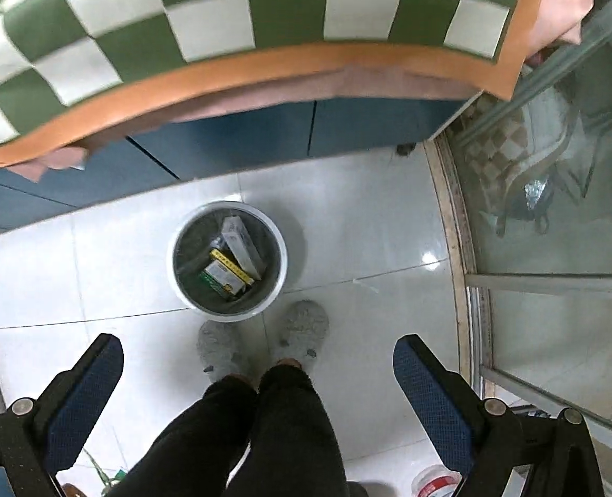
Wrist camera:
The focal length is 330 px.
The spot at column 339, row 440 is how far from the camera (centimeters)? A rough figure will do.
I'd say 99 cm.

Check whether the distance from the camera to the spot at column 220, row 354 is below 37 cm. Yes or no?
no

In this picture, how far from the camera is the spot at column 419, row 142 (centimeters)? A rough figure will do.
109 cm or so.

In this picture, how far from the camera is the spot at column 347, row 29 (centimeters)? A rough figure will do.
Its depth is about 32 cm.

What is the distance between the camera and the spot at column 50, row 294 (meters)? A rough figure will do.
0.95 m from the camera.

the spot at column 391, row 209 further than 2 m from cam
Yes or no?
no

